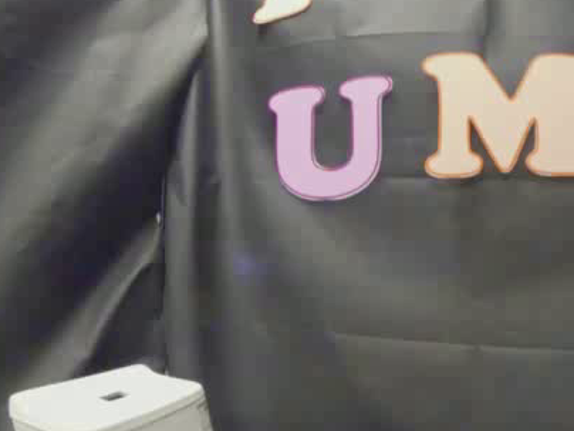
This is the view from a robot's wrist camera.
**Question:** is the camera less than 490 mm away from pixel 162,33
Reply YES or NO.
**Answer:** NO.

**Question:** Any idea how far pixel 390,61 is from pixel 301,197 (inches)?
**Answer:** 16.2

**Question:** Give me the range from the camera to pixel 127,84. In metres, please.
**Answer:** 1.075

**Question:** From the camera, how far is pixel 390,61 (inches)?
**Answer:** 39.4

